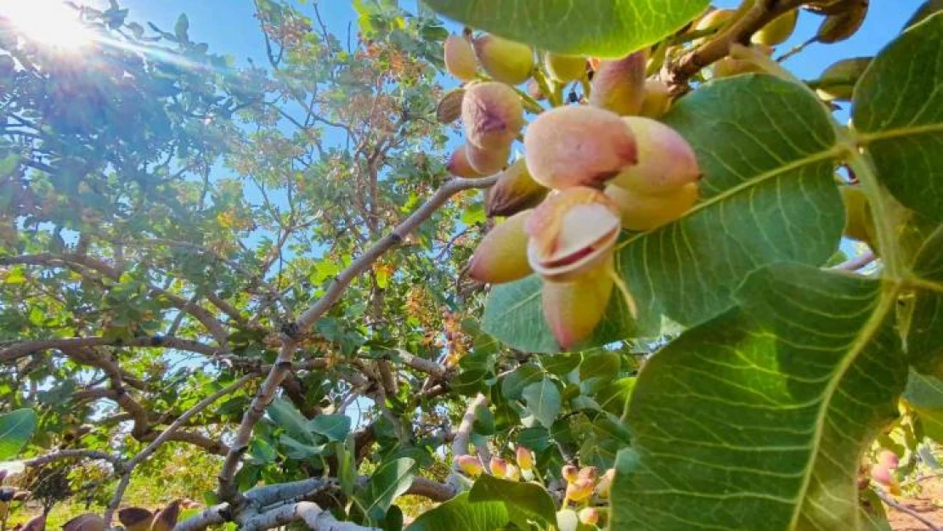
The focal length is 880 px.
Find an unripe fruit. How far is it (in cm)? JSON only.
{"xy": [578, 147], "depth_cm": 17.6}
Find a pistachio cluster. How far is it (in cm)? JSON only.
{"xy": [564, 168], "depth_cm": 17.7}
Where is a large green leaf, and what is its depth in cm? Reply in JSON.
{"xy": [730, 219], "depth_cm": 21.0}
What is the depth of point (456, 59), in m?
0.259
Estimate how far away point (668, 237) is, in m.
0.218
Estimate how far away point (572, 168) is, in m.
0.176
